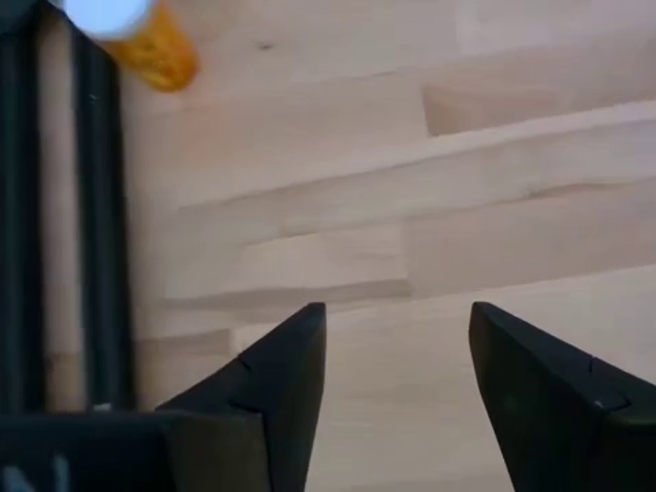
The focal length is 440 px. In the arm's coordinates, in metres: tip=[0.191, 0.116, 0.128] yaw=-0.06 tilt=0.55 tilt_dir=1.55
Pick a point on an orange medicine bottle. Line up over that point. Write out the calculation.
Orange medicine bottle: pixel (130, 26)
Spot straight below the gripper: (380, 333)
Error right in the picture: about -0.127 m
Error up in the picture: about 0.153 m
Picture right, in the arm's axes = (cos(yaw), sin(yaw)) = (cos(-0.06), sin(-0.06)) = (0.998, -0.060)
Picture up, in the arm's axes = (-sin(yaw), cos(yaw)) = (0.060, 0.998)
Move = error right * picture right + error up * picture up = -0.127 * (0.998, -0.060) + 0.153 * (0.060, 0.998) = (-0.118, 0.160) m
Goal = tip + move = (0.191, 0.116) + (-0.118, 0.160) = (0.073, 0.276) m
Distance to move = sqrt((-0.118)^2 + 0.160^2) = 0.199 m
Lined up before the move (within 0.02 m)? 0.199 >= 0.02, so no
